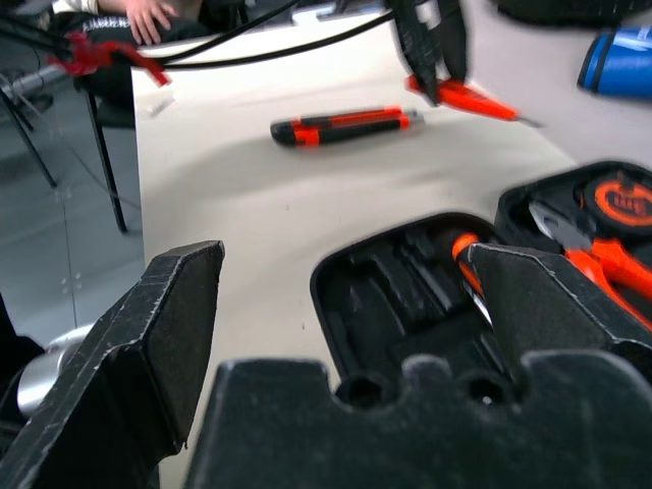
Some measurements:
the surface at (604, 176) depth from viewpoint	30.9 cm
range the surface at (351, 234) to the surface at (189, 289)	24.4 cm
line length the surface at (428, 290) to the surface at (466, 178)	13.8 cm
